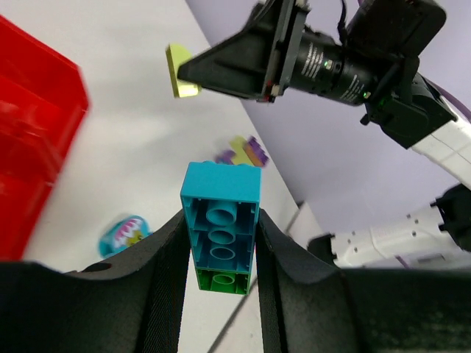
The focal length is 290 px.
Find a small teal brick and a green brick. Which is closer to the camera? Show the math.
Small teal brick: pixel (219, 195), depth ≈ 10.6 cm
Green brick: pixel (213, 281), depth ≈ 16.6 cm
Compare the depths: 10.6 < 16.6
Answer: small teal brick
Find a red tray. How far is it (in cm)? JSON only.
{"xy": [43, 95], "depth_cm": 36.7}
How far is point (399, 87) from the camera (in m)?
0.286
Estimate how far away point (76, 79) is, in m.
0.352
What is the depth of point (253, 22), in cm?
24.7
